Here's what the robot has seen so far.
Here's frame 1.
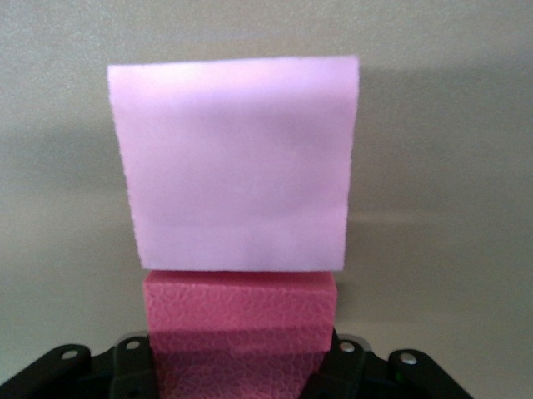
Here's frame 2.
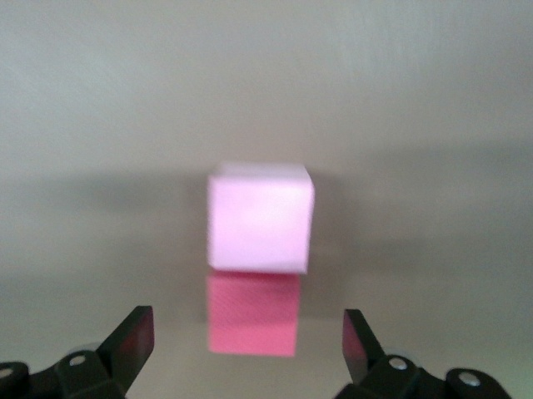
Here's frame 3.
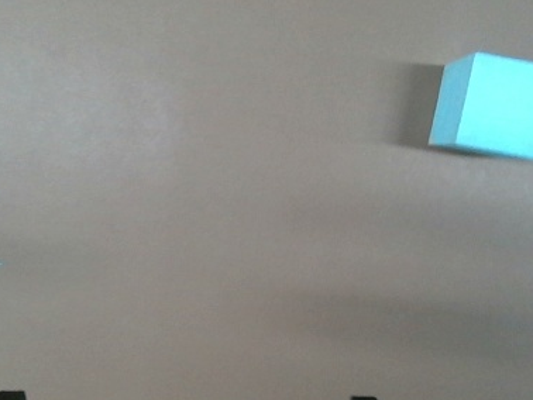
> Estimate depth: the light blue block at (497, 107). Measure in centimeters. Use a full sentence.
The camera is 38.2 centimetres from the light blue block at (497, 107).
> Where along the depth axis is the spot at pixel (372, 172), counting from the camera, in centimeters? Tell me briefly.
It's 44.1 centimetres away.
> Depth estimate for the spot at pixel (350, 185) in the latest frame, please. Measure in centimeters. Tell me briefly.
I'd estimate 44.1 centimetres.
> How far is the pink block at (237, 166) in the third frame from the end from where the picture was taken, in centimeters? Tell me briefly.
I'd estimate 8.1 centimetres.
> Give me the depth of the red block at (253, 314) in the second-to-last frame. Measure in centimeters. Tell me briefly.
That's 22.0 centimetres.
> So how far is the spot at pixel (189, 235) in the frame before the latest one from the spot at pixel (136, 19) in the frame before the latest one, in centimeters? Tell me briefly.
Straight line: 16.6 centimetres.
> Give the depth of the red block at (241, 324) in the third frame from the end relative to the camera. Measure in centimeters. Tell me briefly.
Somewhere near 9.9 centimetres.
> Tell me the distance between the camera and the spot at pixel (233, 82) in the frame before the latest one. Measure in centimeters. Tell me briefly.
23.6 centimetres.
